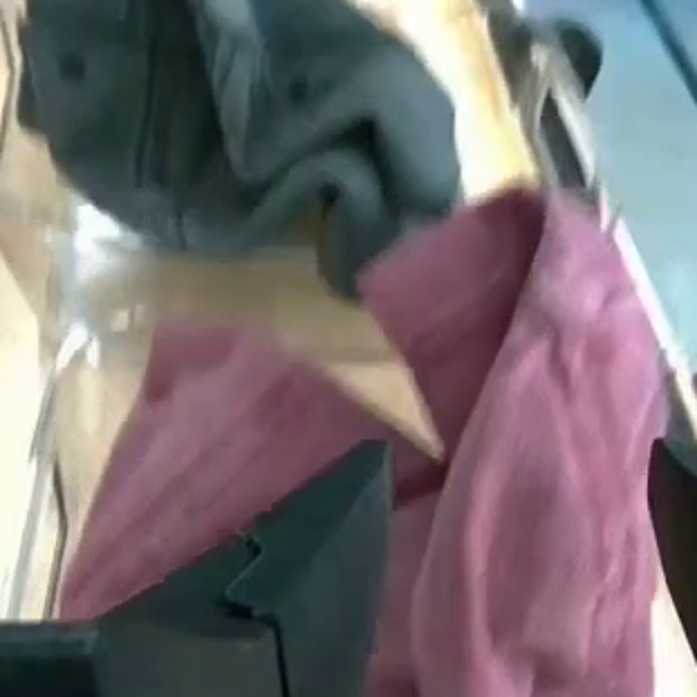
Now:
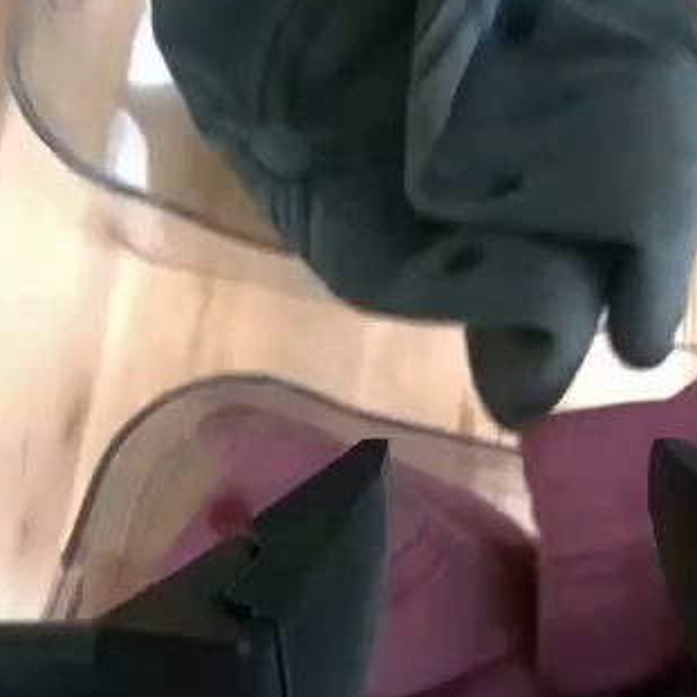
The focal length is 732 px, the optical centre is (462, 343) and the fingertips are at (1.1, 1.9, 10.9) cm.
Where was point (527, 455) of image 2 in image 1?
[367, 295]
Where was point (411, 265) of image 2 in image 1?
[253, 214]
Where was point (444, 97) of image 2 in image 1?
[242, 103]
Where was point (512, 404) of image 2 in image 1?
[351, 273]
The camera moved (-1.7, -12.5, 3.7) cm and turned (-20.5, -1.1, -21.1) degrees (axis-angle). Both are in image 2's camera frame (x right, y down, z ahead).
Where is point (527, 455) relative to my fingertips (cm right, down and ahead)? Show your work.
Match in image 1: (367, 295)
Lens distortion: small
With the camera's turn undone = (367, 295) rotated by (20.5, 1.1, 21.1) degrees = (450, -13)
Parallax in y = -13 - 455 = -468 px
Pixels from centre = -13 - 343 = -356 px
Depth = (focal length * move down - pixels from centre * move ahead) / parallax = (732 * (-12.5) - (-356) * 3.7) / (-468) = (-9150 - (-1317.2)) / (-468) = -7832.8 / (-468) = 16.7 cm
Right of the camera = (x - centre x) * depth / focal length = (527 - 462) * 16.7 / 732 = 1.5 cm
Down from the camera = (y - centre y) * depth / focal length = (455 - 343) * 16.7 / 732 = 2.6 cm
From the fingertips = (right, down, depth) - fingertips = (1.5, 2.6, 16.7) - (1.1, 1.9, 10.9) = (0.4, 0.7, 5.8) cm
Would closing now pinch that exact spot? no
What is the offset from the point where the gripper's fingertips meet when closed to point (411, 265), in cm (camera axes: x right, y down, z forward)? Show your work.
Match in image 1: (253, 214)
Lens distortion: small
With the camera's turn undone = (253, 214) rotated by (20.5, 1.1, 21.1) degrees = (358, -161)
Parallax in y = -161 - 265 = -426 px
Pixels from centre = -161 - 343 = -504 px
Depth = (focal length * move down - pixels from centre * move ahead) / parallax = (732 * (-12.5) - (-504) * 3.7) / (-426) = (-9150 - (-1864.8)) / (-426) = -7285.2 / (-426) = 17.1 cm
Right of the camera = (x - centre x) * depth / focal length = (411 - 462) * 17.1 / 732 = -1.2 cm
Down from the camera = (y - centre y) * depth / focal length = (265 - 343) * 17.1 / 732 = -1.8 cm
From the fingertips = (right, down, depth) - fingertips = (-1.2, -1.8, 17.1) - (1.1, 1.9, 10.9) = (-2.3, -3.7, 6.2) cm
Would closing now pinch that exact spot? no
